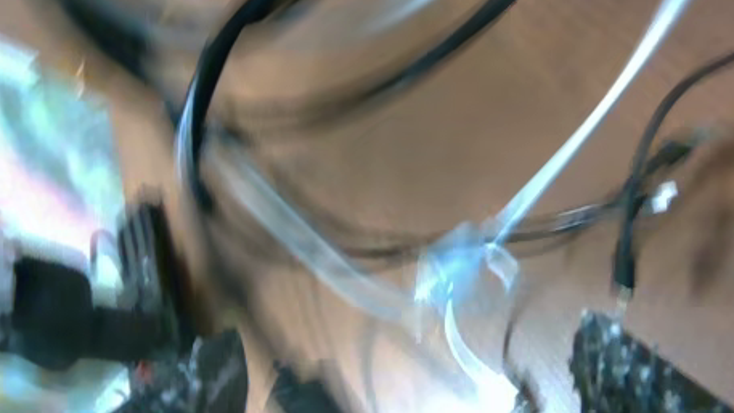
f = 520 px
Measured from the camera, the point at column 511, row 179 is 14 inches away.
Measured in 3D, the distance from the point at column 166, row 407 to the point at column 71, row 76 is 38 inches.
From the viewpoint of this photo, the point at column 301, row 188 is 19 inches away.
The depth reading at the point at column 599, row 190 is 12 inches.
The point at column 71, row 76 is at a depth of 35 inches.
